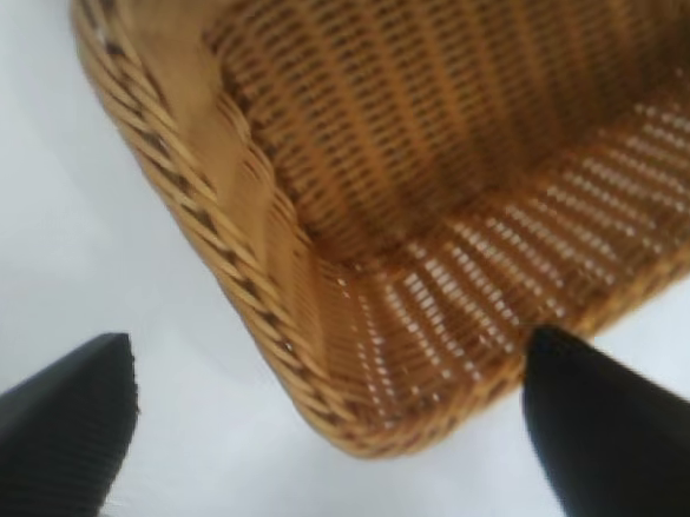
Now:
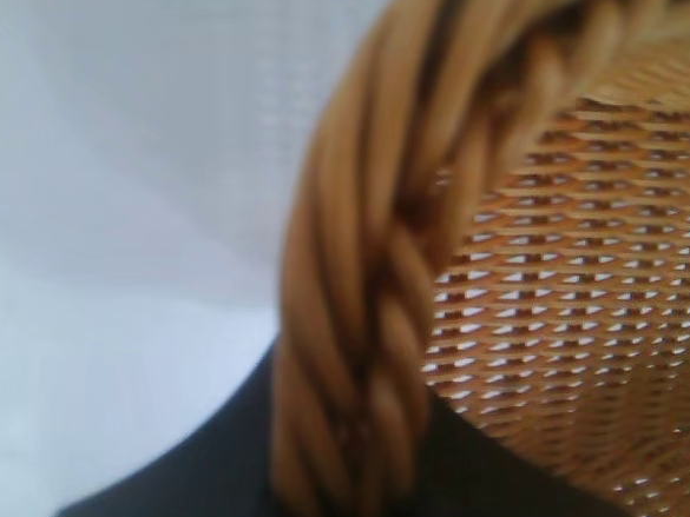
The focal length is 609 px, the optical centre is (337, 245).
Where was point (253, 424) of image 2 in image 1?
on the gripper
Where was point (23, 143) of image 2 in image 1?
out of view
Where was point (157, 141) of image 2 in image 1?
out of view
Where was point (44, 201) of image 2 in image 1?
out of view
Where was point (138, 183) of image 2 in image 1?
out of view
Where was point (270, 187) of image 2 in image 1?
out of view
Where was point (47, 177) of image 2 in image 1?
out of view
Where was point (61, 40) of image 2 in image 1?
out of view
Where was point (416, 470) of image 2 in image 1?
on the gripper
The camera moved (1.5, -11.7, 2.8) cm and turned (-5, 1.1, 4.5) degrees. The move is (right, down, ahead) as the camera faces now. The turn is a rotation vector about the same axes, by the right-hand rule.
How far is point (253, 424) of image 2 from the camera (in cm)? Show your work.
In image 1: it moves with the camera, so can't triangulate
Depth: about 8.2 cm
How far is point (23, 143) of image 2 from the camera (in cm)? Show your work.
In image 1: out of view, so can't triangulate
Depth: about 18.1 cm
